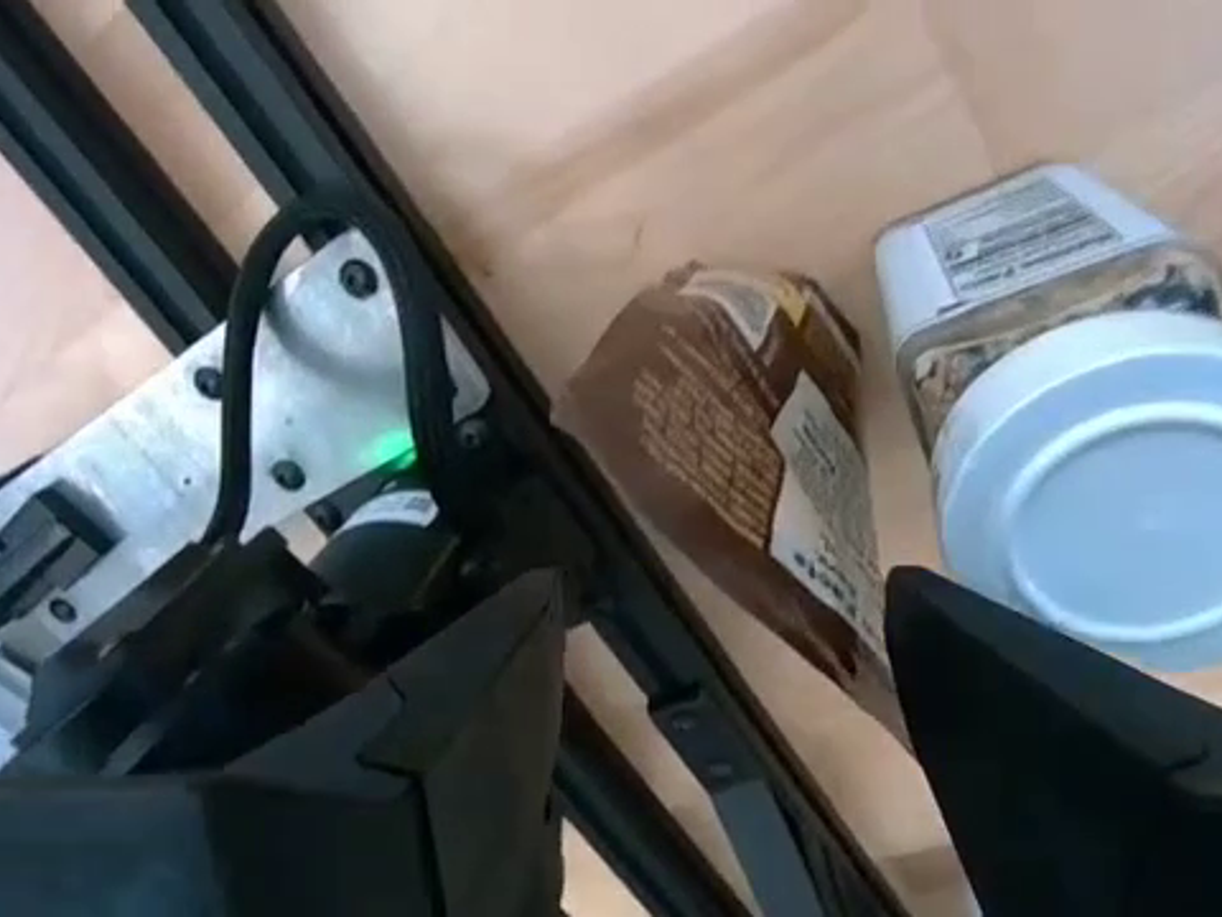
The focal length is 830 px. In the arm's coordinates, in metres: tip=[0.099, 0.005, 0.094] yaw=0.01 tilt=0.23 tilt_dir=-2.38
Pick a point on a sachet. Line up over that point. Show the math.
Sachet: pixel (759, 459)
Spot straight below the gripper: (754, 336)
Error right in the picture ≈ 0.004 m
Error up in the picture ≈ 0.013 m, ignoring height (the point only appears below the landing spot because of the viewpoint)
Picture right, in the arm's axes = (cos(yaw), sin(yaw)) = (cos(0.01), sin(0.01)) = (1.000, 0.010)
Picture up, in the arm's axes = (-sin(yaw), cos(yaw)) = (-0.010, 1.000)
Move = error right × picture right + error up × picture up = 0.004 × (1.000, 0.010) + 0.013 × (-0.010, 1.000) = (0.004, 0.013) m
New position = tip + move = (0.099, 0.005) + (0.004, 0.013) = (0.103, 0.018) m
Distance to move = √(0.004² + 0.013²) = 0.014 m
Already lined up (within 0.02 m)? 0.014 < 0.02, so yes
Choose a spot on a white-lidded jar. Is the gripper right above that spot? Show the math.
White-lidded jar: pixel (1141, 472)
Spot straight below the gripper: (754, 336)
Error right in the picture ≈ 0.046 m
Error up in the picture ≈ 0.025 m, ignoring height (the point only appears below the landing spot because of the viewpoint)
Picture right, in the arm's axes = (cos(yaw), sin(yaw)) = (cos(0.01), sin(0.01)) = (1.000, 0.010)
Picture up, in the arm's axes = (-sin(yaw), cos(yaw)) = (-0.010, 1.000)
Move = error right × picture right + error up × picture up = 0.046 × (1.000, 0.010) + 0.025 × (-0.010, 1.000) = (0.046, 0.025) m
New position = tip + move = (0.099, 0.005) + (0.046, 0.025) = (0.145, 0.030) m
Distance to move = √(0.046² + 0.025²) = 0.052 m
Lined up (within 0.02 m)? 0.052 ≥ 0.02, so no
